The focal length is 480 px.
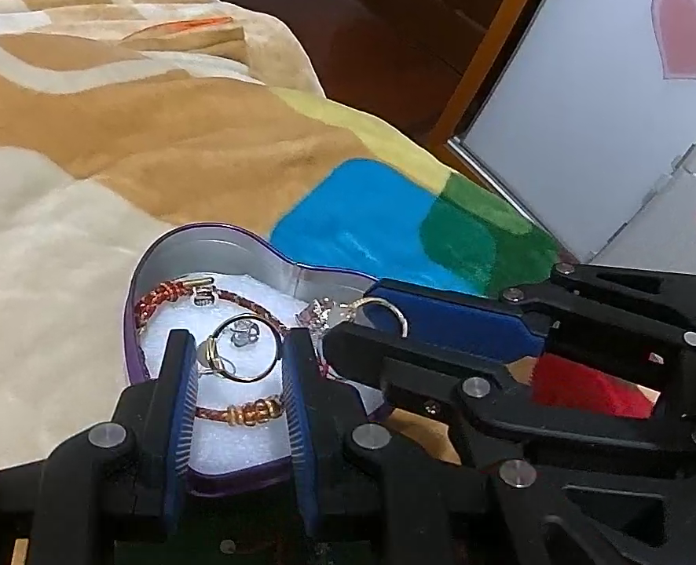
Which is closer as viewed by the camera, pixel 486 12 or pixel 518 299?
pixel 518 299

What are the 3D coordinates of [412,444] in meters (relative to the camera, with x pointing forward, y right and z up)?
(0.083, 0.012, -0.029)

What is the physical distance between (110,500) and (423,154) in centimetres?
29.4

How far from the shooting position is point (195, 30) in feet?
1.203

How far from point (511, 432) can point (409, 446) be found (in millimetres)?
32

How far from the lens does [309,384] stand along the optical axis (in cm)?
9.9

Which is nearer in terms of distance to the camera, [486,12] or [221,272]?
[221,272]

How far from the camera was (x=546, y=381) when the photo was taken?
0.209 m

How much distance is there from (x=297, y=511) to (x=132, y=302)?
0.287ft

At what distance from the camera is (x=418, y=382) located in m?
0.122

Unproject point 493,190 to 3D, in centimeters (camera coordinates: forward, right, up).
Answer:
(122.8, 39.3, 23.1)

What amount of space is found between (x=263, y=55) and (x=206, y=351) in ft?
1.204

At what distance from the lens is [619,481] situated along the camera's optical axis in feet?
0.292

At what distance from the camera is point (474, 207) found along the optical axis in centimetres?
29.4

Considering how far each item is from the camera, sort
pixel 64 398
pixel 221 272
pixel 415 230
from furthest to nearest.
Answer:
pixel 415 230
pixel 221 272
pixel 64 398

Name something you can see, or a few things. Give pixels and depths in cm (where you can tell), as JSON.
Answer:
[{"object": "red braided bracelet", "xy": [179, 294]}, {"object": "purple heart-shaped tin", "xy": [209, 246], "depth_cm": 17.3}, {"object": "gold ring", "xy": [241, 362]}]

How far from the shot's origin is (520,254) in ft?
0.913

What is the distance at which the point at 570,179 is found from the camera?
3.548 ft
